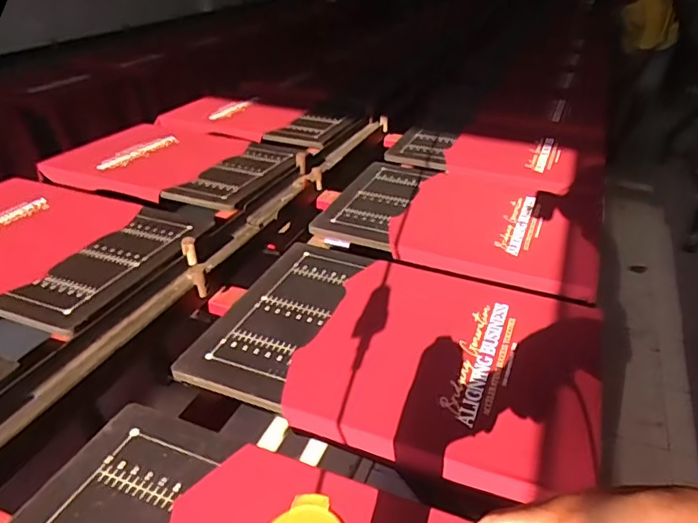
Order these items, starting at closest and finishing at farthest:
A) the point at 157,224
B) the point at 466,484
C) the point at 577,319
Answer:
the point at 466,484 < the point at 577,319 < the point at 157,224

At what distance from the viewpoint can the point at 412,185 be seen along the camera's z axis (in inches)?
54.37

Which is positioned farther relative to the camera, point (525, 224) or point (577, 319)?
point (525, 224)

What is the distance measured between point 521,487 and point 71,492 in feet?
1.756

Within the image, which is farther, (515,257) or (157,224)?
(157,224)

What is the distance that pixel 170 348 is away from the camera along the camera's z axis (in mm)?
1637

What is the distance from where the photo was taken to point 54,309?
0.932 metres

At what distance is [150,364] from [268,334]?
920 millimetres

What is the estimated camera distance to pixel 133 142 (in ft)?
5.802

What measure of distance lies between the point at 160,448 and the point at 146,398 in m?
1.058

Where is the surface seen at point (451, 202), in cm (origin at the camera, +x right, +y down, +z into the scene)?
(26.1, -14.9, 133.5)

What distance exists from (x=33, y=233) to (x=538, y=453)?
1.144 meters

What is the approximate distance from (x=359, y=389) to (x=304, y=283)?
286 mm

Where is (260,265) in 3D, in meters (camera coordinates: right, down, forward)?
(-0.233, 0.012, 1.417)

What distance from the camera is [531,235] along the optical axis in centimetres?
116.1

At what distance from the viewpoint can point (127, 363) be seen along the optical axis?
160.4 cm

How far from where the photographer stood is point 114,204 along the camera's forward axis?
4.263 ft

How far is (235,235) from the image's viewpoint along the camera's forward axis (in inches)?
46.17

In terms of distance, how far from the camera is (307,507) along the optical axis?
357 mm

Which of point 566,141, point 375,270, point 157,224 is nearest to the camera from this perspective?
point 375,270

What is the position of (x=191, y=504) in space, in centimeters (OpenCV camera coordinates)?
(-17.5, 27.1, 60.0)

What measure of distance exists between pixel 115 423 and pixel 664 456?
1.947m

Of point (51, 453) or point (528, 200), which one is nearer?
point (528, 200)
